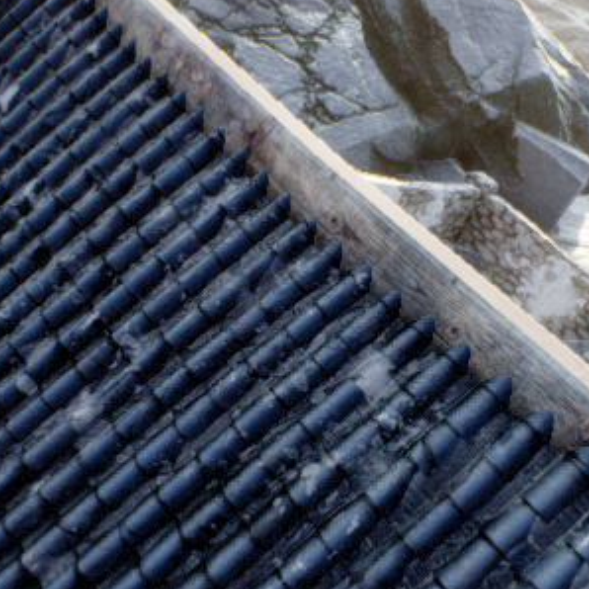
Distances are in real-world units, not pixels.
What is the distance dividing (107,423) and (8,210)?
1.40 m

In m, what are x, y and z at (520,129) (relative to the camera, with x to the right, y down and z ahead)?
(5.98, -4.27, 16.51)

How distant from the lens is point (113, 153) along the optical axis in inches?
132

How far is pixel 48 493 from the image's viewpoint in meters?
2.59

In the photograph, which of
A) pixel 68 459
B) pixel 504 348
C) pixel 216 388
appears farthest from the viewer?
pixel 68 459

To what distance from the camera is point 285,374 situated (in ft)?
8.16

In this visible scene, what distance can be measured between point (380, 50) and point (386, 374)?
1682 centimetres

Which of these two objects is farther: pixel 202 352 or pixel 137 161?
pixel 137 161

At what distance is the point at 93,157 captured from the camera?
3.46 m

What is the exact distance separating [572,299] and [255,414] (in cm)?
1311

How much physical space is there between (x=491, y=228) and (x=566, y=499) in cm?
1387

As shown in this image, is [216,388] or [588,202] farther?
[588,202]

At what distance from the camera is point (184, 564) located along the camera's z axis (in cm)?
229

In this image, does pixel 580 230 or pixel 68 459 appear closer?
pixel 68 459

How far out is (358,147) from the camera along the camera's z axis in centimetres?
1494

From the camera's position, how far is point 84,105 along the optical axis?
3673 mm

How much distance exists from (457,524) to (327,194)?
1.43 m

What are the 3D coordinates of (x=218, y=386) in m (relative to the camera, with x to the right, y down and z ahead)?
(-0.29, 0.37, 2.52)

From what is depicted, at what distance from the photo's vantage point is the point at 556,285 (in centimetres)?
1403

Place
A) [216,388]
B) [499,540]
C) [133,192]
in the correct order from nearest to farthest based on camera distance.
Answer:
[499,540]
[216,388]
[133,192]

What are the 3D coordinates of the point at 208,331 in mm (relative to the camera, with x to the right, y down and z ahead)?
(-353, 165, 2717)

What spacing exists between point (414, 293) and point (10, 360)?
1882 millimetres

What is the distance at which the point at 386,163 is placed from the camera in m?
16.1
